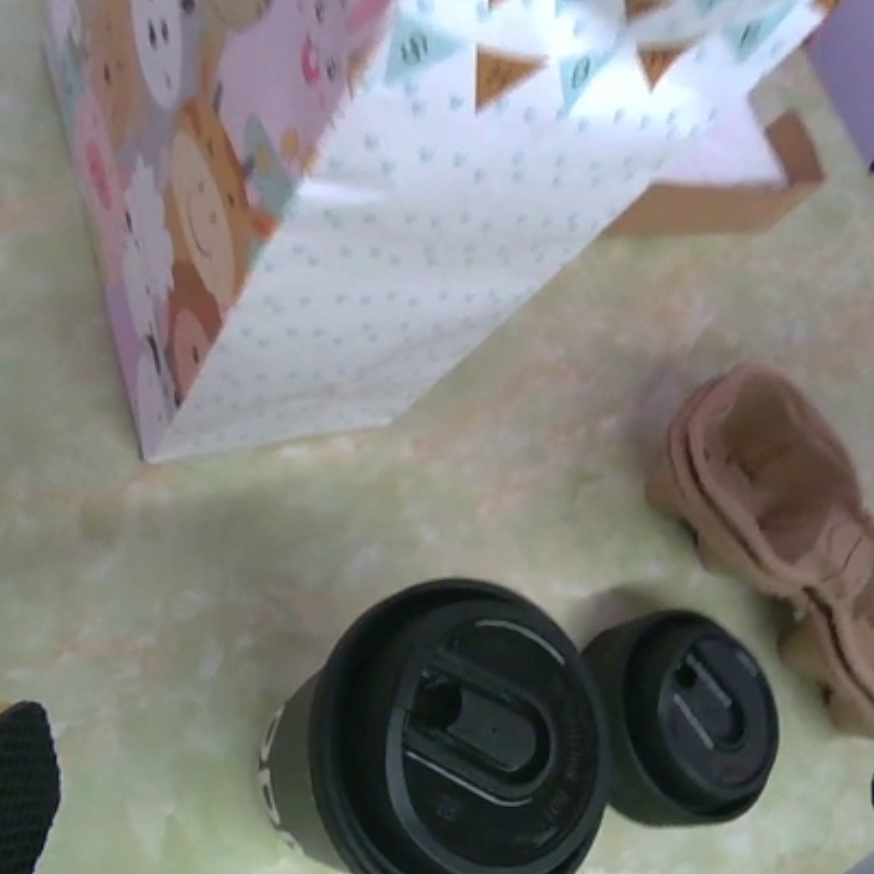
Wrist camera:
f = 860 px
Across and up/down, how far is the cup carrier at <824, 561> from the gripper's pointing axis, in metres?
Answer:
Right 0.174 metres, down 0.185 metres.
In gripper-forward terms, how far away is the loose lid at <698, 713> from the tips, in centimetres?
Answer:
Roughly 18.6 centimetres.
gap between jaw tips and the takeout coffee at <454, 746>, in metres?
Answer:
Roughly 0.129 metres.
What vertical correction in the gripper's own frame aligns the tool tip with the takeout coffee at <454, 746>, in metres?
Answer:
Down 0.101 metres.
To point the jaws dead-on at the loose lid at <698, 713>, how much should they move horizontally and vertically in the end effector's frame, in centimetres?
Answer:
Right 9.7 centimetres, down 20.5 centimetres.
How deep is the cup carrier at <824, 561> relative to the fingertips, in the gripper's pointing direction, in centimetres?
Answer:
Roughly 26.4 centimetres.
